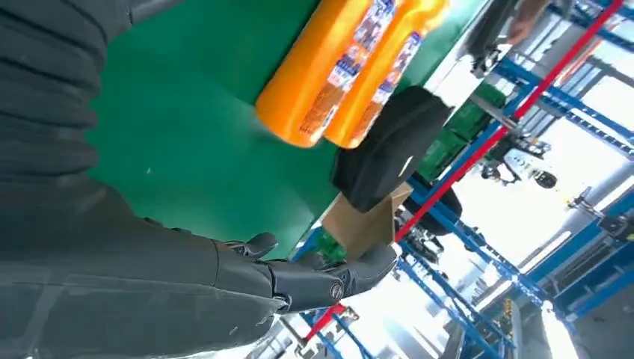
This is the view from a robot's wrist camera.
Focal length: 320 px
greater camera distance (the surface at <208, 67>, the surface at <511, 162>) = the surface at <511, 162>
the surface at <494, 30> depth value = 0.726 m
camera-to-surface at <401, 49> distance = 0.413 m
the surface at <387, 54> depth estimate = 0.412 m
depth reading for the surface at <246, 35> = 0.313 m
